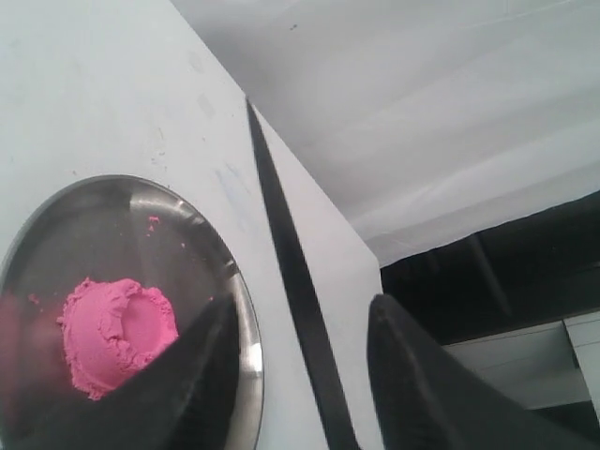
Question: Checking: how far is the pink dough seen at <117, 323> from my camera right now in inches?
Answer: 11.1

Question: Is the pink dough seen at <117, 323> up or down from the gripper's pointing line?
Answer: down

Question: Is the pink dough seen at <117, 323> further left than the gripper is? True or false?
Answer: True

